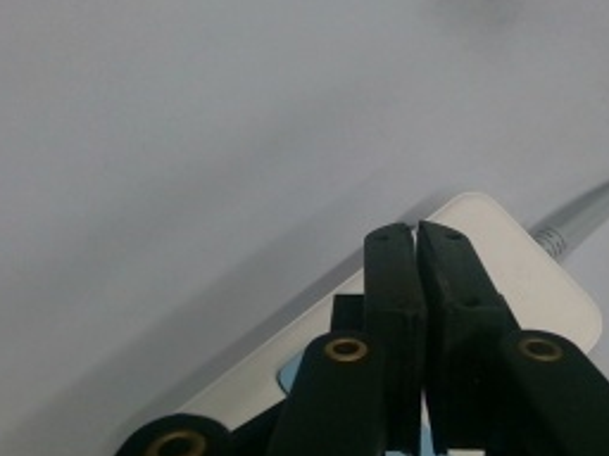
**Estimate depth: pixel x=65, y=10. [cm] Answer in a sentence.**
The depth of pixel x=65, y=10 is 25.1 centimeters.

**Which is nearer in depth, pixel x=129, y=203 or pixel x=555, y=39? Answer in a sentence.**
Of pixel x=129, y=203 and pixel x=555, y=39, the one in front from the camera's view is pixel x=129, y=203.

**Camera-to-pixel x=84, y=362 range (cm)? Answer in a sentence.**
Pixel x=84, y=362 lies at roughly 19.0 centimeters from the camera.

**quick q: pixel x=48, y=340 farther from cam than pixel x=510, y=29? Return a boolean.**
False

**Estimate how far pixel x=555, y=39 lies from pixel x=48, y=340 in the physical scene. [cm] Answer in a sentence.**
Between pixel x=48, y=340 and pixel x=555, y=39, the distance is 26.7 centimeters.

**Camera distance of pixel x=515, y=86 (cm)? Answer in a sentence.**
In this image, the depth of pixel x=515, y=86 is roughly 24.3 centimeters.

